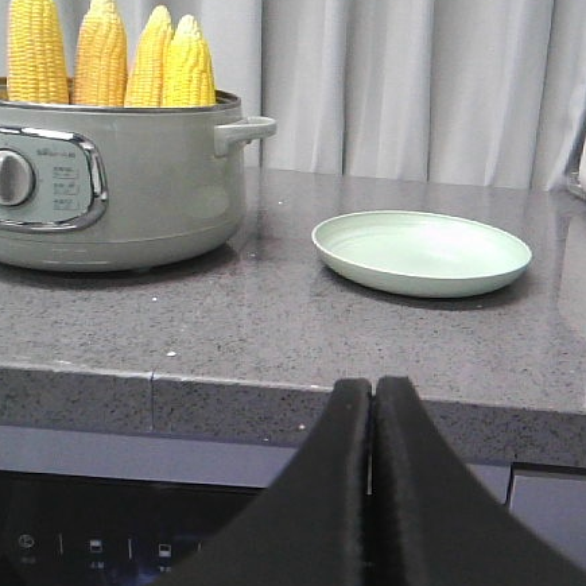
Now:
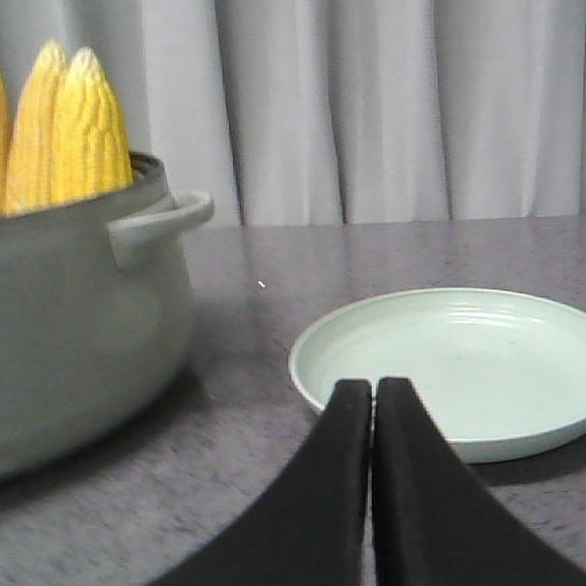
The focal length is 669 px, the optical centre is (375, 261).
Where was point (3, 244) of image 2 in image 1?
[155, 126]
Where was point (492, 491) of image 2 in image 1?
[431, 311]
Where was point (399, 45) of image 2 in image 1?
[403, 38]
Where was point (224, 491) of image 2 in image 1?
[267, 294]
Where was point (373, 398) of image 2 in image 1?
on the gripper
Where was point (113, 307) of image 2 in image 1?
[207, 180]
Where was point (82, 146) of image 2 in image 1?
[188, 79]
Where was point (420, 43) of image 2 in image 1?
[420, 39]
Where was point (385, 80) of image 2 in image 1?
[390, 64]
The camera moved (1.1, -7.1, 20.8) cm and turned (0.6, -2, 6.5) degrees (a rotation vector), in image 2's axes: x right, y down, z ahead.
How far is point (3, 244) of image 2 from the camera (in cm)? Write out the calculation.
In image 1: (155, 126)
Lens distortion: small
With the camera's turn undone = (155, 126) rotated by (-0.6, 2, -6.5) degrees = (168, 159)
Shift in x = 168 - 3 = 165 px
Pixels from centre = 168 - 375 = -207 px
Depth = (focal length · move right - pixels from centre · move ahead) / shift = (669 · 1.1 - (-207) · 20.8) / 165 = (735.9 - (-4305.6)) / 165 = 5041.5 / 165 = 30.6 cm
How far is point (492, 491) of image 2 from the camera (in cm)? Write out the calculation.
In image 1: (431, 311)
Lens distortion: small
With the camera's turn undone = (431, 311) rotated by (-0.6, 2, -6.5) degrees = (460, 310)
Shift in y = 310 - 491 = -181 px
Pixels from centre = 310 - 261 = 49 px
Depth = (focal length · move down - pixels from centre · move ahead) / shift = (669 · (-7.1) - 49 · 20.8) / (-181) = (-4749.9 - 1019.2) / (-181) = -5769.1 / (-181) = 31.9 cm
